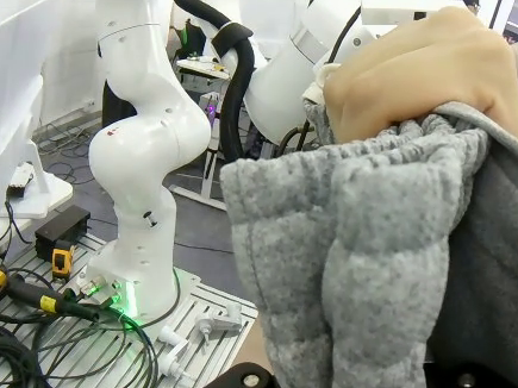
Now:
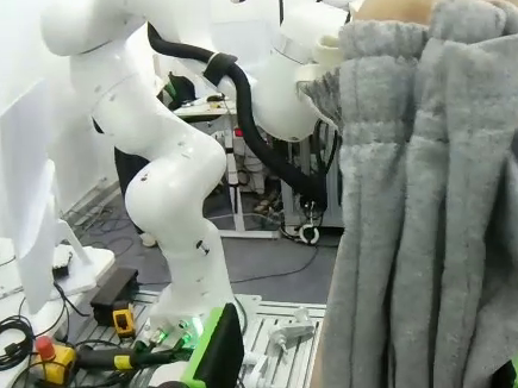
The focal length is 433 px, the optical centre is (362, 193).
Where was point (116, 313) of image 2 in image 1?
[56, 251]
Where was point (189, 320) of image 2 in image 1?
[123, 283]
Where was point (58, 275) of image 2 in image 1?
[13, 195]
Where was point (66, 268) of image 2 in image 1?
[22, 189]
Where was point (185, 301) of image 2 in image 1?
[123, 263]
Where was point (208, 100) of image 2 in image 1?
[214, 61]
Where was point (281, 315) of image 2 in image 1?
[214, 304]
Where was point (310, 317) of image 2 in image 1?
[241, 314]
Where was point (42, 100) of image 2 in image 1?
[49, 16]
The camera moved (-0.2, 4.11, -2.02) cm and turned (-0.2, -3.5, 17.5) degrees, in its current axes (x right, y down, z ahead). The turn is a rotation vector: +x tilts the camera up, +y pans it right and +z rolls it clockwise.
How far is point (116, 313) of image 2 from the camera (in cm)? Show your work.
In image 1: (56, 251)
Lens distortion: too large to triangulate
Depth: about 76.8 cm
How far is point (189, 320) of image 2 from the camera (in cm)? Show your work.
In image 1: (123, 283)
Lens distortion: too large to triangulate
Depth: about 73.5 cm
